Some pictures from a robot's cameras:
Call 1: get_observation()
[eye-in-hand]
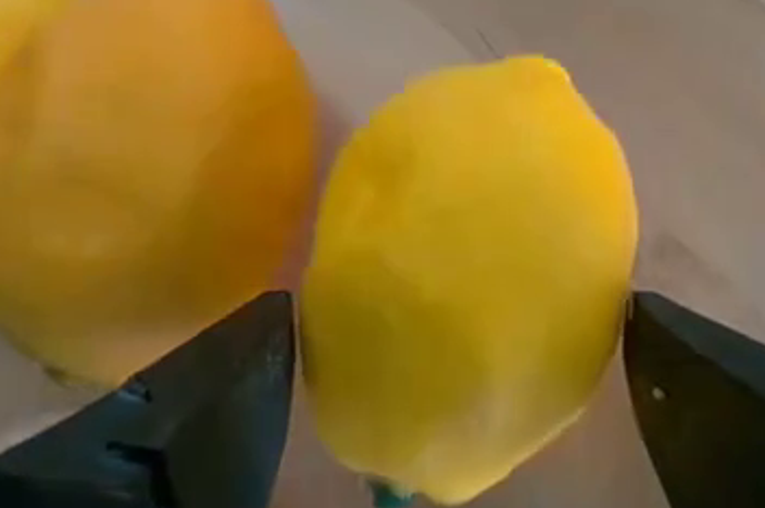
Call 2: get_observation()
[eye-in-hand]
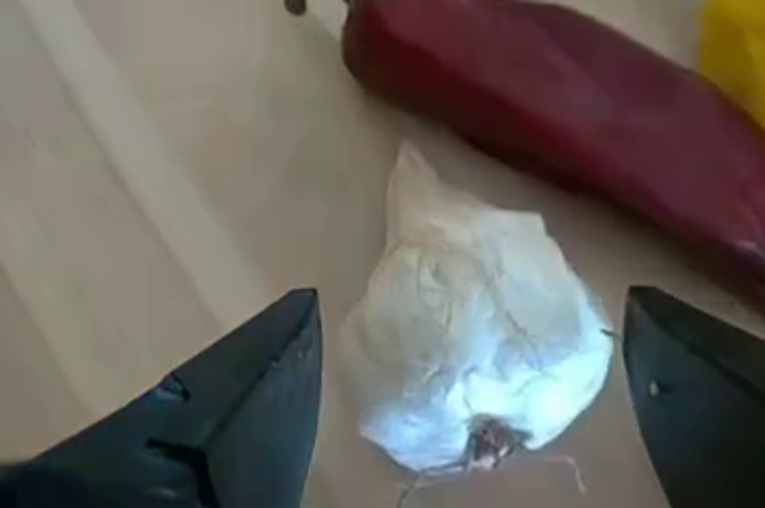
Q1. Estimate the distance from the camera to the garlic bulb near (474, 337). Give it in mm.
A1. 109 mm.

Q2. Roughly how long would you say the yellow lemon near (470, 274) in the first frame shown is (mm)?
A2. 67 mm.

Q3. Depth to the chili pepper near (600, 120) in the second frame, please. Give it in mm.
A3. 134 mm.

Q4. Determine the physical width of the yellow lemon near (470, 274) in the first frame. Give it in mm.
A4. 45 mm.

